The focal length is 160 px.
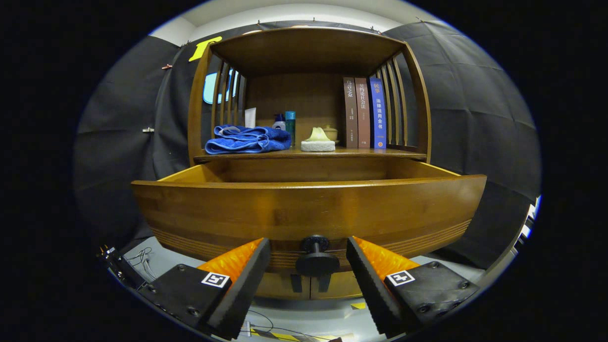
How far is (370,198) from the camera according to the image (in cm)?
13.4

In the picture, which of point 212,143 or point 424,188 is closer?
point 424,188

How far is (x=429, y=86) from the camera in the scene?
64.3 cm

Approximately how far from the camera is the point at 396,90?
1.324 ft

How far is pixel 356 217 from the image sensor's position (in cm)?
13.7

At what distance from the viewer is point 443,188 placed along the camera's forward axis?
13.3cm

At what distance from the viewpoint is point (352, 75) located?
0.58 metres

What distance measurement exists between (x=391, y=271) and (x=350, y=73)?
2.527 ft

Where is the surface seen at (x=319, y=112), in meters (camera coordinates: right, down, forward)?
(0.059, -0.270, 0.614)

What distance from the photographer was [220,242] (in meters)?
0.14

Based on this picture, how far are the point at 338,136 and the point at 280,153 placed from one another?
1.166 ft

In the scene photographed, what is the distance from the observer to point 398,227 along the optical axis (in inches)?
5.51

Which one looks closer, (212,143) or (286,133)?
(212,143)

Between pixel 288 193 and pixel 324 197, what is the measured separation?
31 millimetres

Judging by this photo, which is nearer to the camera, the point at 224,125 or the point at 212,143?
the point at 212,143

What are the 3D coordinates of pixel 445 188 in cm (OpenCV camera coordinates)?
(16.4, 2.1, 13.3)

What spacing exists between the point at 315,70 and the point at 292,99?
18.2 centimetres
